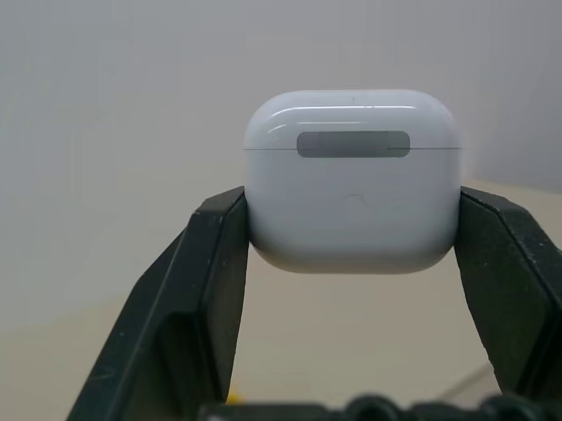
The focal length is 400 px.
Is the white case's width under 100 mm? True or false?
true
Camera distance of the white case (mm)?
87
